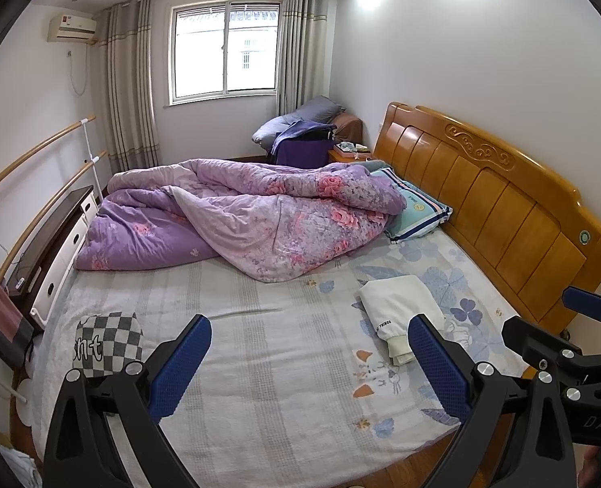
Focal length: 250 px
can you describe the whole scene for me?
it's a bright bedroom with pale walls, a window with curtains and an air conditioner up in the corner. a large bed with a carved wooden headboard fills most of the view, with a bunched-up floral quilt, a pillow and a couple of folded cloths on it. black grippers with blue pads reach in from the bottom and right edges.
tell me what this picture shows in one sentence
a bedroom with a big unmade bed, seen from behind a pair of black gripper jaws with blue pads.
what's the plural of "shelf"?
the plural of "shelf" is "shelves".
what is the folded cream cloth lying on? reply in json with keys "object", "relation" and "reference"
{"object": "folded cream cloth", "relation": "on", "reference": "bed"}
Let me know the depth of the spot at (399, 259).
101.5 centimetres
